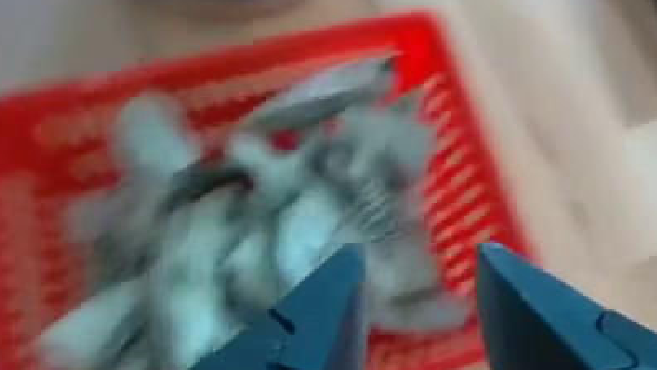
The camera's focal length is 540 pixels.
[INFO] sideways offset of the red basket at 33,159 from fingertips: 12.4 centimetres to the left
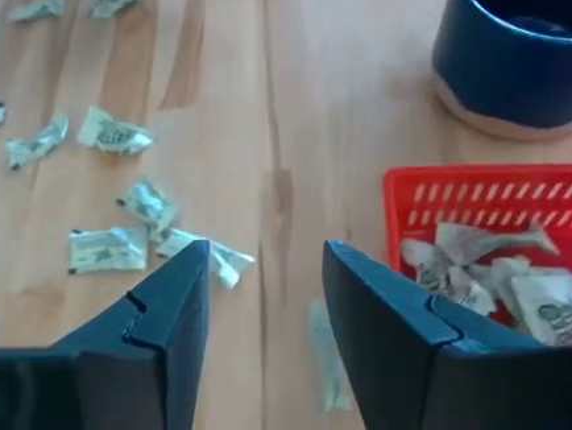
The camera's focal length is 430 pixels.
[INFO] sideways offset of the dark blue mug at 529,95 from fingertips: 14.9 centimetres to the right
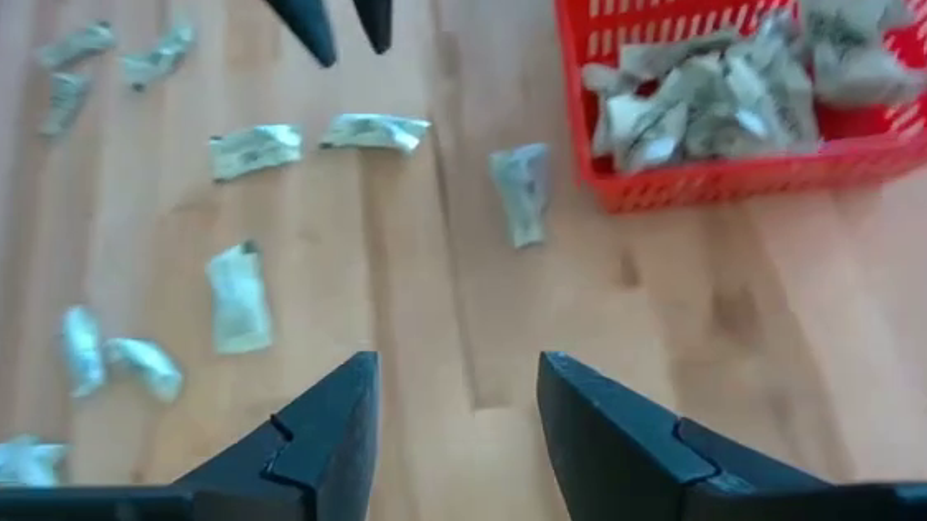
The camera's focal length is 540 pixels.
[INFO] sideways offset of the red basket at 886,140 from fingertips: 15.4 centimetres to the right
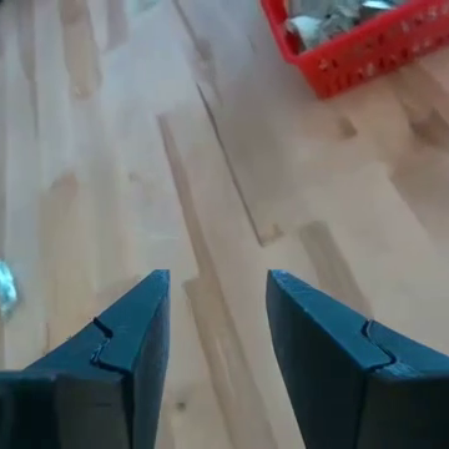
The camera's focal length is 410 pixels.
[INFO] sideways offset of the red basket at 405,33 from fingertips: 11.7 centimetres to the right
